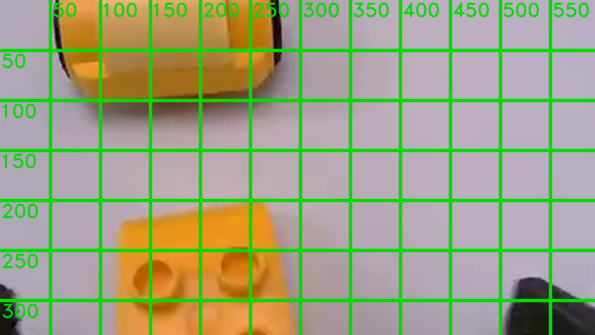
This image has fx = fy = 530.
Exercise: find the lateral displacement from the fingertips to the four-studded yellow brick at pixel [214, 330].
0.4 inches left
